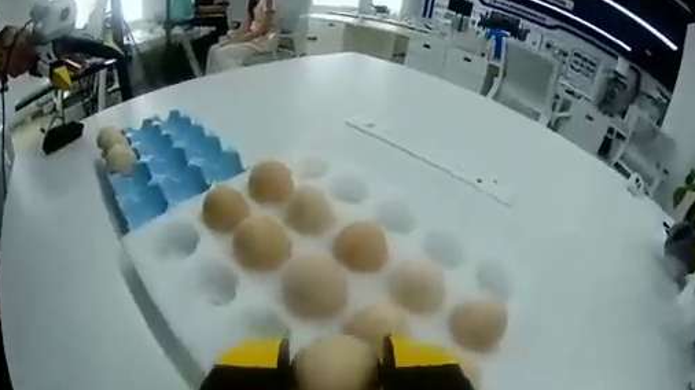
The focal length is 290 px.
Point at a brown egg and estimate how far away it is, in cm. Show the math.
Position in the image: (260, 242)
Edges: (232, 243), (290, 243)
Apparent size = 290 − 232 = 58 px
Actual size ≈ 4.3 cm
Depth = focal length × actual size / apparent size = 290 × 4.3 / 58 = 21.5 cm
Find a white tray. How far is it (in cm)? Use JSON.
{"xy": [214, 304], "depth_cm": 17.1}
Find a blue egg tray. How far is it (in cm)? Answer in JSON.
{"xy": [184, 158], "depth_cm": 29.4}
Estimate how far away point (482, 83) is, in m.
2.108
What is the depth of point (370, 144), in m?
0.426
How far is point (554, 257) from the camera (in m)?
0.277
